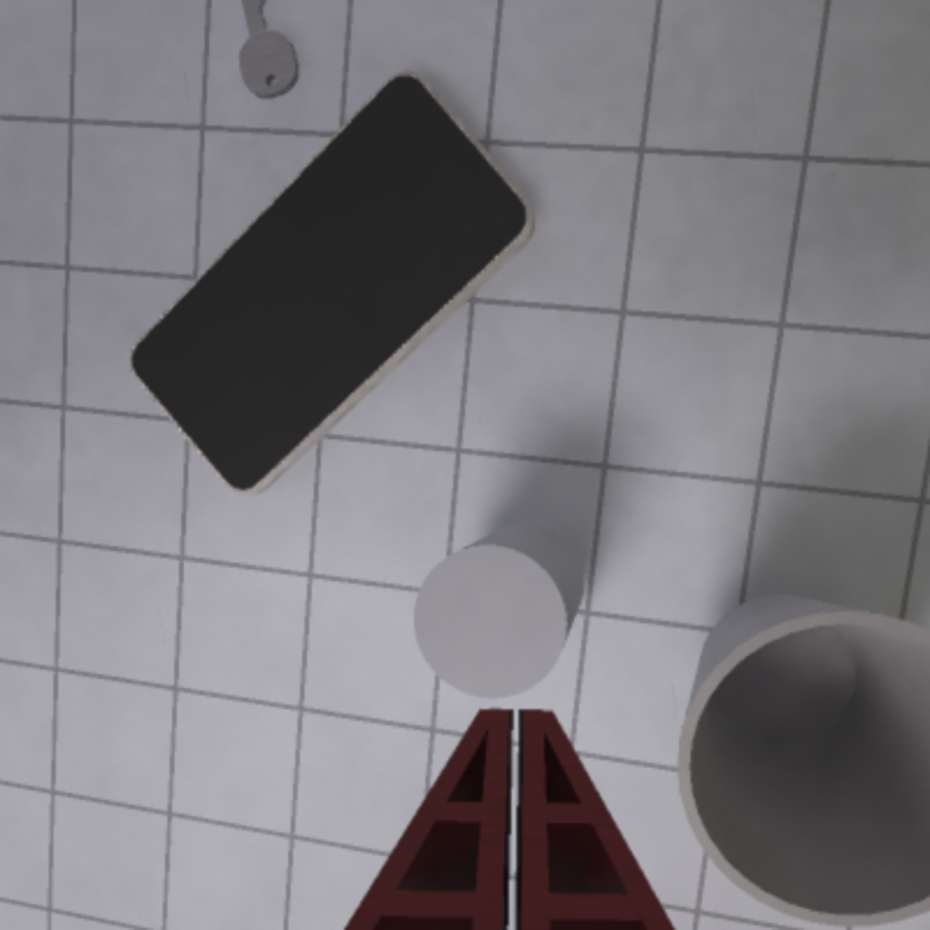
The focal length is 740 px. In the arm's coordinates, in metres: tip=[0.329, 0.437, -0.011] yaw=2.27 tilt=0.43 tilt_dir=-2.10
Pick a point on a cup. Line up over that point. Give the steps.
Cup: pixel (845, 761)
Going straight down, the gripper lands at: (566, 628)
Offset right in the image ~ 0.086 m
Offset up in the image ~ -0.047 m
Image right, in the arm's axes = (cos(yaw), sin(yaw)) = (cos(2.27), sin(2.27)) = (-0.644, 0.765)
Image up, in the arm's axes = (-sin(yaw), cos(yaw)) = (-0.765, -0.644)
Move = offset right * image right + offset up * image up = 0.086 * (-0.644, 0.765) + (-0.047) * (-0.765, -0.644) = (-0.019, 0.096) m
New position = tip + move = (0.329, 0.437) + (-0.019, 0.096) = (0.310, 0.533) m
Distance to move = sqrt((-0.019)**2 + 0.096**2) = 0.098 m
Already lined up (within 0.02 m)? 0.098 >= 0.02, so no
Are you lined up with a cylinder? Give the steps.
Cylinder: pixel (498, 610)
Going straight down, the gripper lands at: (566, 628)
Offset right in the image ~ -0.020 m
Offset up in the image ~ 0.005 m
Image right, in the arm's axes = (cos(yaw), sin(yaw)) = (cos(2.27), sin(2.27)) = (-0.644, 0.765)
Image up, in the arm's axes = (-sin(yaw), cos(yaw)) = (-0.765, -0.644)
Move = offset right * image right + offset up * image up = -0.020 * (-0.644, 0.765) + 0.005 * (-0.765, -0.644) = (0.009, -0.019) m
New position = tip + move = (0.329, 0.437) + (0.009, -0.019) = (0.338, 0.418) m
Distance to move = sqrt(0.009**2 + (-0.019)**2) = 0.021 m
Lined up (within 0.02 m)? 0.021 >= 0.02, so no
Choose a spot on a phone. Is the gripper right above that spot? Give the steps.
Phone: pixel (333, 284)
Going straight down, the gripper lands at: (566, 628)
Offset right in the image ~ -0.089 m
Offset up in the image ~ 0.105 m
Image right, in the arm's axes = (cos(yaw), sin(yaw)) = (cos(2.27), sin(2.27)) = (-0.644, 0.765)
Image up, in the arm's axes = (-sin(yaw), cos(yaw)) = (-0.765, -0.644)
Move = offset right * image right + offset up * image up = -0.089 * (-0.644, 0.765) + 0.105 * (-0.765, -0.644) = (-0.023, -0.136) m
New position = tip + move = (0.329, 0.437) + (-0.023, -0.136) = (0.306, 0.301) m
Distance to move = sqrt((-0.023)**2 + (-0.136)**2) = 0.138 m
Lined up (within 0.02 m)? 0.138 >= 0.02, so no
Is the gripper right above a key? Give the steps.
Key: pixel (263, 45)
Going straight down, the gripper lands at: (566, 628)
Offset right in the image ~ -0.117 m
Offset up in the image ~ 0.187 m
Image right, in the arm's axes = (cos(yaw), sin(yaw)) = (cos(2.27), sin(2.27)) = (-0.644, 0.765)
Image up, in the arm's axes = (-sin(yaw), cos(yaw)) = (-0.765, -0.644)
Move = offset right * image right + offset up * image up = -0.117 * (-0.644, 0.765) + 0.187 * (-0.765, -0.644) = (-0.068, -0.210) m
New position = tip + move = (0.329, 0.437) + (-0.068, -0.210) = (0.261, 0.227) m
Distance to move = sqrt((-0.068)**2 + (-0.210)**2) = 0.221 m
Lined up (within 0.02 m)? 0.221 >= 0.02, so no
